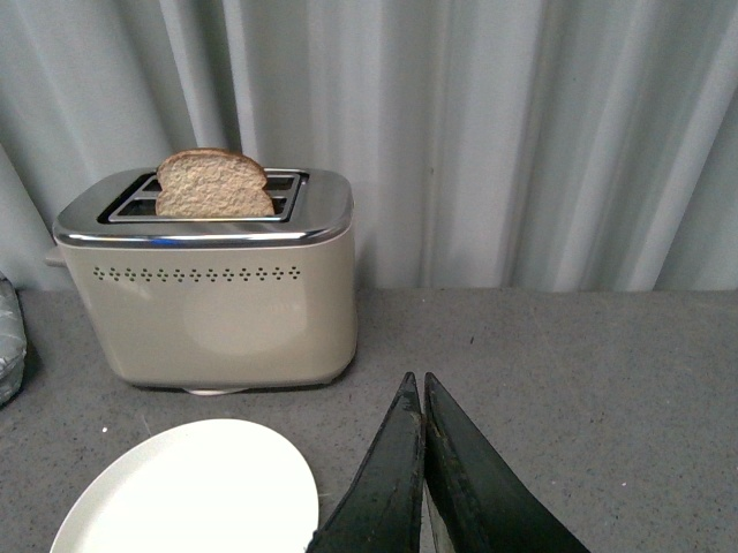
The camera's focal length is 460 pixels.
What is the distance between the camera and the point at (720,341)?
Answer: 53.1 cm
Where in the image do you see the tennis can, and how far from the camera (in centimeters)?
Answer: This photo doesn't show any tennis can.
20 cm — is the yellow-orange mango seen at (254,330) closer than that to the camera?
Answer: I don't see the yellow-orange mango anywhere in the frame.
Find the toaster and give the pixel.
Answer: (209,282)
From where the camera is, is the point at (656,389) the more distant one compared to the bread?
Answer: yes
